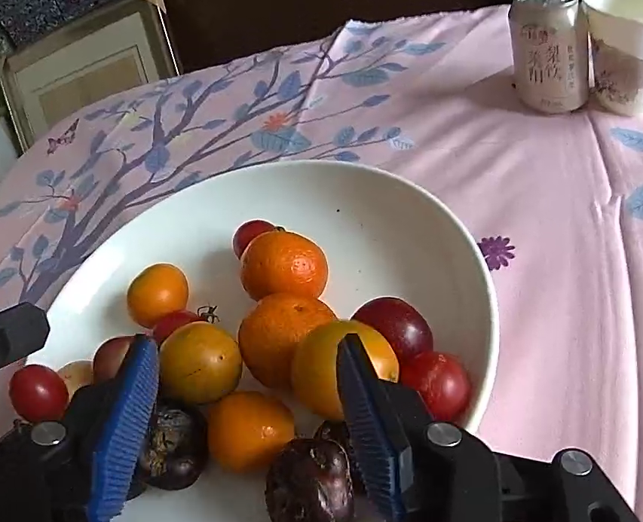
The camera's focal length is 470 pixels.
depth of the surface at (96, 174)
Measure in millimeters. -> About 449 mm from the camera.
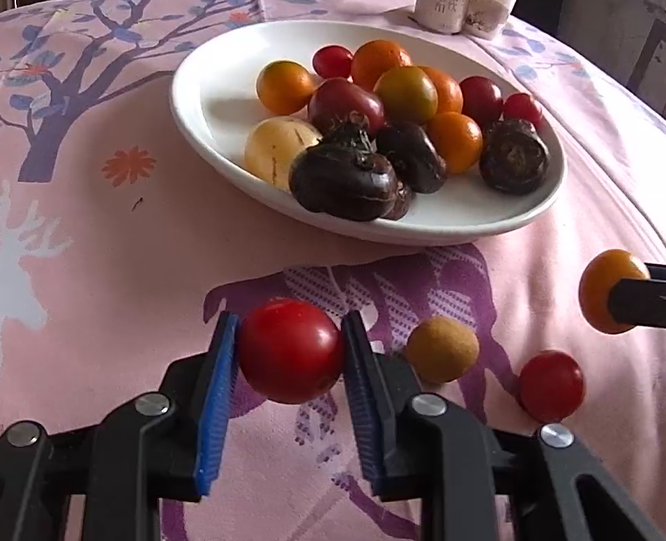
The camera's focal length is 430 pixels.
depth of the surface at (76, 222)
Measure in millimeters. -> About 188 mm from the camera.
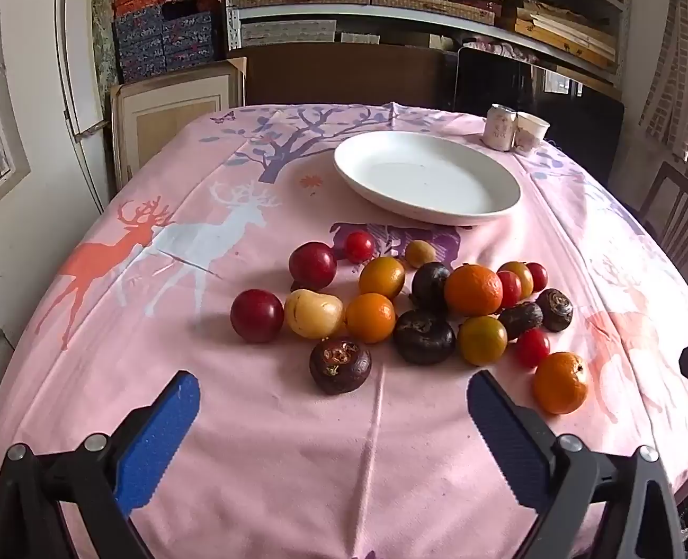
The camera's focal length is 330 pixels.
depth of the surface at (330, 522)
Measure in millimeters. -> About 136 mm from the camera.
